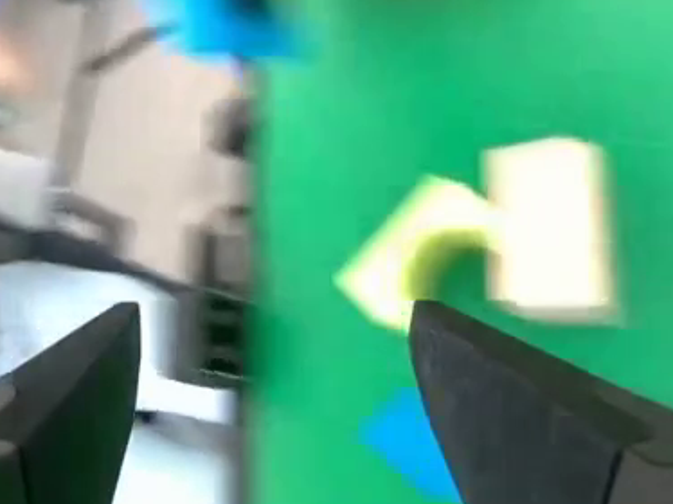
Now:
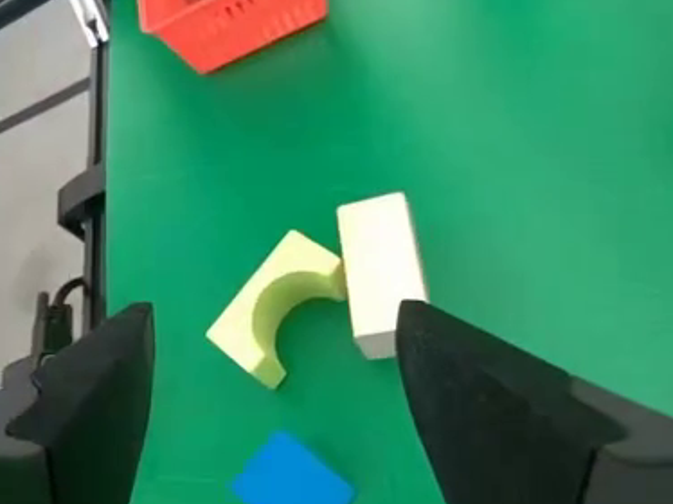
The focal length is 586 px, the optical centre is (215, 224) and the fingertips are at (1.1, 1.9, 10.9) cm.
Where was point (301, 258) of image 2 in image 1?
[453, 209]
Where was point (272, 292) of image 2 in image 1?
[419, 244]
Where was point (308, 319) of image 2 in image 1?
[477, 267]
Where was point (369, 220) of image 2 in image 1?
[536, 171]
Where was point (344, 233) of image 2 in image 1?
[506, 185]
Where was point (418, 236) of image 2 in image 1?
[602, 184]
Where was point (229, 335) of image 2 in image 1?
[373, 283]
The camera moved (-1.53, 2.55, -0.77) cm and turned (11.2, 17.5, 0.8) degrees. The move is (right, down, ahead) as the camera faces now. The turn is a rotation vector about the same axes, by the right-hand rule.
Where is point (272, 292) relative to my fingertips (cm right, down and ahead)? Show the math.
In image 1: (419, 244)
Lens distortion: small
With the camera's turn undone = (419, 244) rotated by (-11.2, -17.5, -0.8) degrees = (235, 356)
Parallax in y = 356 - 292 = 64 px
Pixels from centre = 356 - 224 = 132 px
Depth = (focal length * move down - pixels from centre * move ahead) / parallax = (586 * 2.55 - 132 * (-0.77)) / 64 = (1494.3 - (-101.64)) / 64 = 1595.94 / 64 = 24.9 cm
Right of the camera = (x - centre x) * depth / focal length = (272 - 215) * 24.9 / 586 = 2.4 cm
Down from the camera = (y - centre y) * depth / focal length = (292 - 224) * 24.9 / 586 = 2.9 cm
Offset = (right, down, depth) - fingertips = (2.4, 2.9, 24.9) - (1.1, 1.9, 10.9) = (1.3, 1.0, 14.0) cm
Would closing now pinch that exact spot? no
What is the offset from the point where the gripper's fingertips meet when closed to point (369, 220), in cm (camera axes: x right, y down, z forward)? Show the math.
In image 1: (536, 171)
Lens distortion: small
With the camera's turn undone = (536, 171) rotated by (-11.2, -17.5, -0.8) degrees = (331, 283)
Parallax in y = 283 - 220 = 63 px
Pixels from centre = 283 - 224 = 59 px
Depth = (focal length * move down - pixels from centre * move ahead) / parallax = (586 * 2.55 - 59 * (-0.77)) / 63 = (1494.3 - (-45.43)) / 63 = 1539.73 / 63 = 24.4 cm
Right of the camera = (x - centre x) * depth / focal length = (369 - 215) * 24.4 / 586 = 6.4 cm
Down from the camera = (y - centre y) * depth / focal length = (220 - 224) * 24.4 / 586 = -0.2 cm
Offset = (right, down, depth) - fingertips = (6.4, -0.2, 24.4) - (1.1, 1.9, 10.9) = (5.3, -2.1, 13.5) cm
Would closing now pinch that exact spot? no
